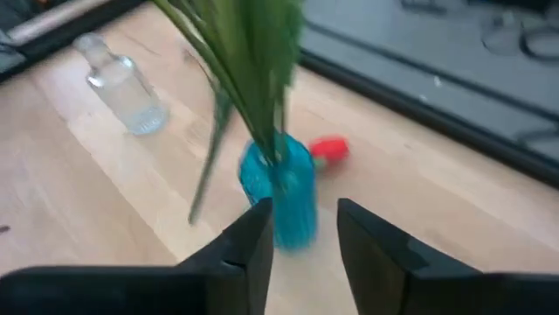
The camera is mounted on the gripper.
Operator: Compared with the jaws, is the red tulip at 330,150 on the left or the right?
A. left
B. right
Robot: B.
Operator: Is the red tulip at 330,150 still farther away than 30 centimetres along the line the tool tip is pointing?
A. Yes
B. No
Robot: B.
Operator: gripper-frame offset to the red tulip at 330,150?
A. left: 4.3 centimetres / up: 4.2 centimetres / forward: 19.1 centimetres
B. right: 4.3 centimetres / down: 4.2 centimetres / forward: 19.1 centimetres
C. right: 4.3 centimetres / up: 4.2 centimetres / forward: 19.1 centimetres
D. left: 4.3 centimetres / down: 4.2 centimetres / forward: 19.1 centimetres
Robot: B.
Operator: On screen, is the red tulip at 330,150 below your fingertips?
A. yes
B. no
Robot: B.
